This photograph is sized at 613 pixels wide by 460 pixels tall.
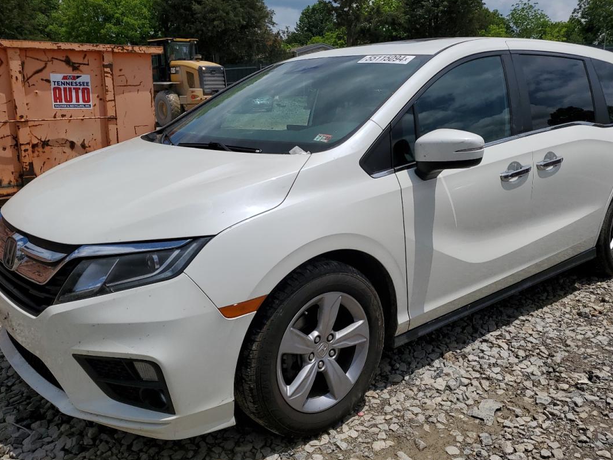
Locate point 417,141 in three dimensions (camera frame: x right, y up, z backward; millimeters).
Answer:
(524, 420, -2642)

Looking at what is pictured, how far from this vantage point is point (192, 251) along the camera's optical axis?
6.79 feet

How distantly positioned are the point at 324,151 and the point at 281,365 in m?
0.97

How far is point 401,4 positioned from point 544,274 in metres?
51.7

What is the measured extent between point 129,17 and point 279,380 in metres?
49.3

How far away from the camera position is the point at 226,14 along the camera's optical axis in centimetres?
3993

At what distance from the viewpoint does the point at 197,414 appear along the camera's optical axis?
2156mm

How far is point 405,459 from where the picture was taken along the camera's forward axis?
7.96ft

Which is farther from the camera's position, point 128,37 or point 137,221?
point 128,37

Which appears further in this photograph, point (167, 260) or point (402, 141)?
point (402, 141)

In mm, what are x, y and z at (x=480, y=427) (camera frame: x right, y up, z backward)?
(829, -942, -2635)

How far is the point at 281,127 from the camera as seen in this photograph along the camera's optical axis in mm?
2950

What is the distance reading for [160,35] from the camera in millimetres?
46783

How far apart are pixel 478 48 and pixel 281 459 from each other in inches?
95.6

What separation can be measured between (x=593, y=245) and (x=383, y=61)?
2.20 metres

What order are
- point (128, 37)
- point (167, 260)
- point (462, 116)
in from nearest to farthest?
point (167, 260) → point (462, 116) → point (128, 37)

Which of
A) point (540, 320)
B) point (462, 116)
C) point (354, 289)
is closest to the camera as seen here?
point (354, 289)

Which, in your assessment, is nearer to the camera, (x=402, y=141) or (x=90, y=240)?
(x=90, y=240)

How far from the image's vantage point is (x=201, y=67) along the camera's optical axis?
56.6ft

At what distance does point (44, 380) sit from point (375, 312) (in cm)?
146

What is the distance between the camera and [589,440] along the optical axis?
8.18ft

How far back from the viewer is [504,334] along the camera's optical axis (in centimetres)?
355

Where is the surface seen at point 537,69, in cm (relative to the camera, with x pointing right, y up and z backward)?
(147, 101, -350)
